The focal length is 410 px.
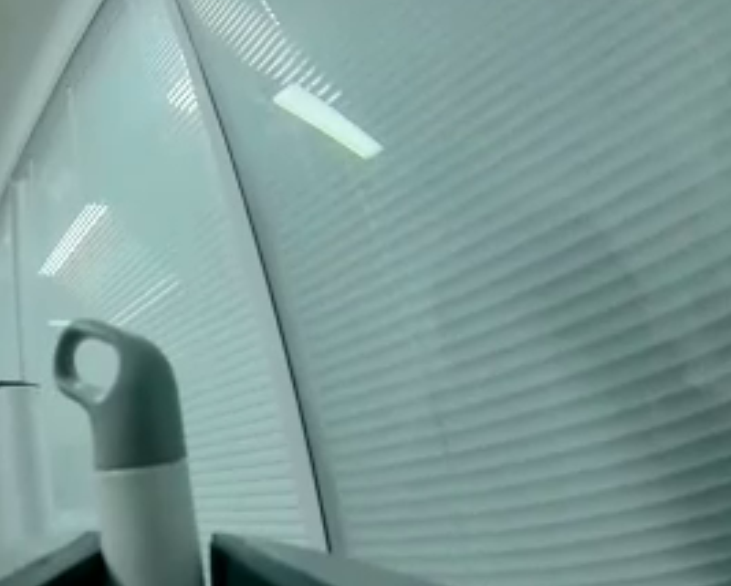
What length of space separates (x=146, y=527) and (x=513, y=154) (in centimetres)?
46.4

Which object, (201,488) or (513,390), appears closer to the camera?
(513,390)

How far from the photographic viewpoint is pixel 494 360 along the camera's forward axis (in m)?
0.44

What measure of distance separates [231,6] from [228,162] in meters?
0.32

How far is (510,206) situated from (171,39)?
2.476 ft

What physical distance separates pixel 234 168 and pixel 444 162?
1.073 feet

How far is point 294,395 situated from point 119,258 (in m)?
0.54

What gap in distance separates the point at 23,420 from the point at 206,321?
0.41m

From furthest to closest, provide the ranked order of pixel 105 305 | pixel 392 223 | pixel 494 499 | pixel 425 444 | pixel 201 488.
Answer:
pixel 105 305 → pixel 201 488 → pixel 392 223 → pixel 425 444 → pixel 494 499

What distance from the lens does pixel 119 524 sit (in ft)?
0.22

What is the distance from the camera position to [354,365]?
0.51 metres

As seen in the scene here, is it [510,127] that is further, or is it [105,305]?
[105,305]

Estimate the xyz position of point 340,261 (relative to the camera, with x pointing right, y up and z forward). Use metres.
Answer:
(-0.029, 0.039, 0.532)

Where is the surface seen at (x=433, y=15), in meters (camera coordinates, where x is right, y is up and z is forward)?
(0.103, 0.329, 0.489)

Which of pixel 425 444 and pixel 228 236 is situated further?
pixel 228 236

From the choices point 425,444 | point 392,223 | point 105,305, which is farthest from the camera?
point 105,305

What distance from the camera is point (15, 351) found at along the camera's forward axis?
3.486ft

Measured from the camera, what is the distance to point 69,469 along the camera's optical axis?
836mm

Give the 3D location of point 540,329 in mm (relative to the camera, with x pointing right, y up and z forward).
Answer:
(169, -33, 422)

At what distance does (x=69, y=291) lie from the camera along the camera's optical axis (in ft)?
2.91

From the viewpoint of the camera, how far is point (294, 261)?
1.852 ft

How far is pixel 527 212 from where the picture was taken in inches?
17.20

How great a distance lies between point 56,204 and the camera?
0.98 meters
